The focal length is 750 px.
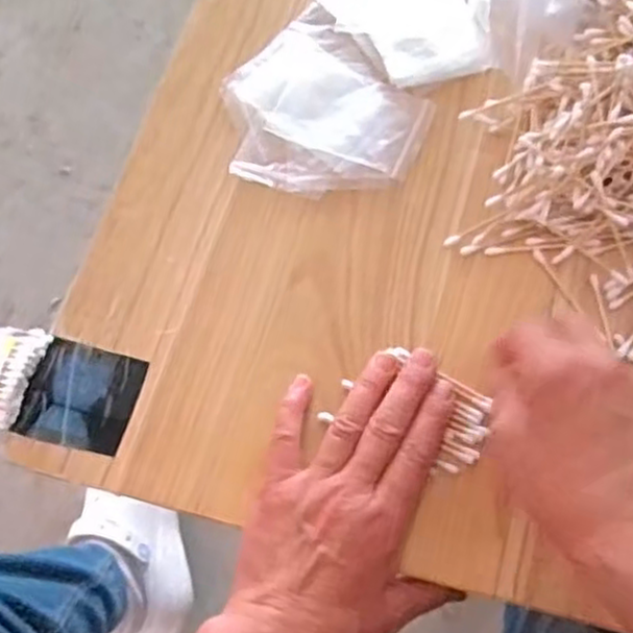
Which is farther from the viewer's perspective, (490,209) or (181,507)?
(490,209)

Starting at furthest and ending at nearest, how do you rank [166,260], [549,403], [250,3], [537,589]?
[250,3], [166,260], [537,589], [549,403]

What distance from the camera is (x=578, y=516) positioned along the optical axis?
1.081 feet

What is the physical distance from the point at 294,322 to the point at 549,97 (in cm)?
22.1

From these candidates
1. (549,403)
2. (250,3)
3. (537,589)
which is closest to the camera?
(549,403)

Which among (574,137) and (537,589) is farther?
(574,137)

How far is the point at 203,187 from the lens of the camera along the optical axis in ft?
1.658

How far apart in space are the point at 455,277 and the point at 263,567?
207 mm

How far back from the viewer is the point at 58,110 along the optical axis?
1189 millimetres

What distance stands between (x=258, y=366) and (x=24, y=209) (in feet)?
2.549

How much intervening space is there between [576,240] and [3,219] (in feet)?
2.898

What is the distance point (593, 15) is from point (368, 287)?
0.805 feet

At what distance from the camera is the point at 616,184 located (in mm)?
451

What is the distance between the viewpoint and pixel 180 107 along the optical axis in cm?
52.8

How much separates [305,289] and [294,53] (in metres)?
0.181

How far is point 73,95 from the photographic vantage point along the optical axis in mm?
1196

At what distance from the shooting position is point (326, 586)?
378mm

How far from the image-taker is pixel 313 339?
1.497 feet

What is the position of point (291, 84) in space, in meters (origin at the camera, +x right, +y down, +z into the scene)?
(-0.017, -0.160, 0.523)

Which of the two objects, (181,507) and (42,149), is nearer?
(181,507)

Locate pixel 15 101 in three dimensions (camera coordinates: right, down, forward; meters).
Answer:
(-0.470, -0.335, 1.199)

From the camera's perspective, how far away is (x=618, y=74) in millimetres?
448

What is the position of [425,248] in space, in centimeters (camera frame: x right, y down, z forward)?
(7.0, -4.3, 47.5)
